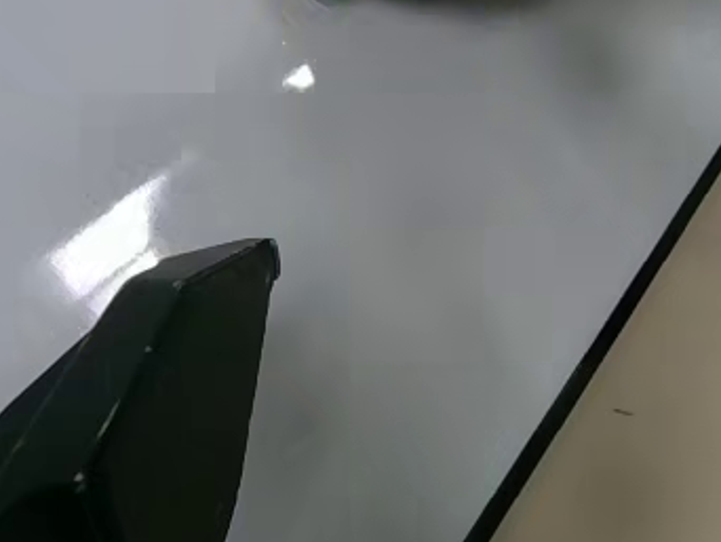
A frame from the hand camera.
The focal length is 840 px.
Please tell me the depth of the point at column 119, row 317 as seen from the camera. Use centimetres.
7.7 cm or so.
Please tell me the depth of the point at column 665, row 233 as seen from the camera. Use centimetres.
21.7 cm or so.
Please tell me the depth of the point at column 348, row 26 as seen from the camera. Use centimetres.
20.3 cm or so.
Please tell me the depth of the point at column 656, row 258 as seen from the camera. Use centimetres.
21.3 cm or so.
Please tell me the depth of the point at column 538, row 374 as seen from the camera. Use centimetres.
18.9 cm or so.
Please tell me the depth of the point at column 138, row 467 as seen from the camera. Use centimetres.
6.9 cm or so.
